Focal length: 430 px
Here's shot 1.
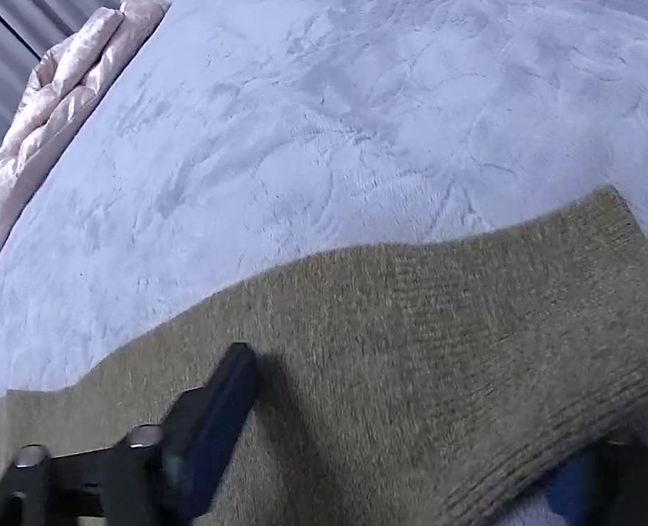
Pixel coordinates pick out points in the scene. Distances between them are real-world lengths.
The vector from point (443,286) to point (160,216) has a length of 17.6 cm.
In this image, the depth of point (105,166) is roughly 33.7 cm.
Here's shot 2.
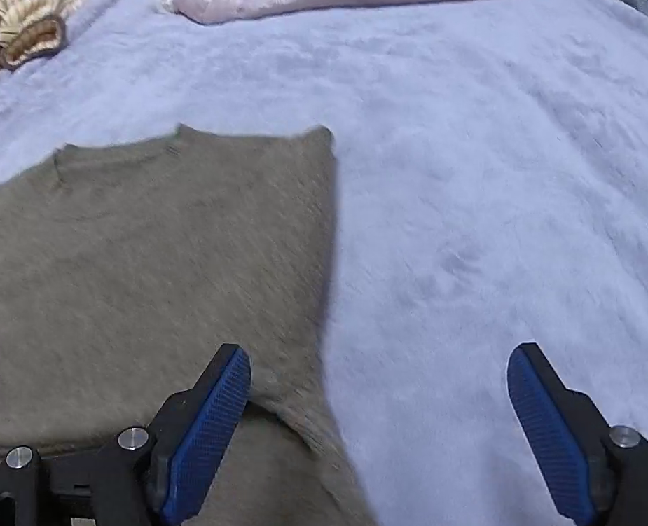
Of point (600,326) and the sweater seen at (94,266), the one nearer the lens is point (600,326).
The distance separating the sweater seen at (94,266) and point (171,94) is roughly 21.8 cm.
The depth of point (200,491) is 7.6 cm.
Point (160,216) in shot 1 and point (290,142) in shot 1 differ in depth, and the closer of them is point (290,142) in shot 1.
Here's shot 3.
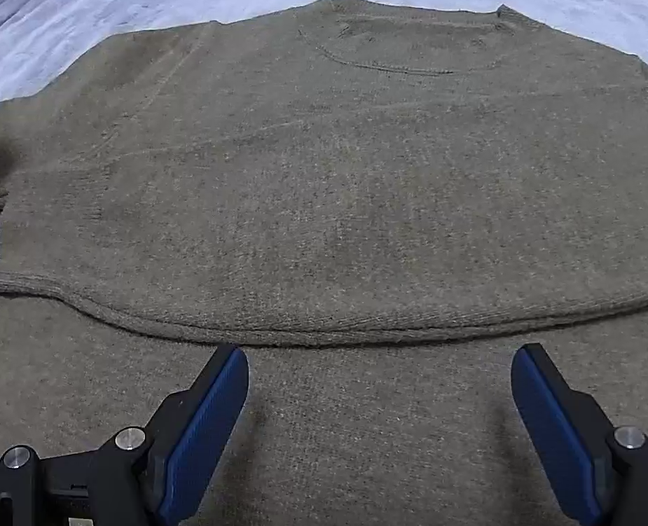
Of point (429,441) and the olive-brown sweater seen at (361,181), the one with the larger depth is the olive-brown sweater seen at (361,181).
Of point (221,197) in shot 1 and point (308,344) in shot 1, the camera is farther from point (221,197) in shot 1.
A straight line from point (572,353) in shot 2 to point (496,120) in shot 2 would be 20.1 cm long.
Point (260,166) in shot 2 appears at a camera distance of 27.8 cm.
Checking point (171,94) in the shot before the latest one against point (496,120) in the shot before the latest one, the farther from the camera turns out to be point (171,94) in the shot before the latest one.
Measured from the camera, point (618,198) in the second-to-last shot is 23.6 cm away.
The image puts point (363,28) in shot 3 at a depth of 26.7 cm.
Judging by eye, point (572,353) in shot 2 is 17.6 cm from the camera.
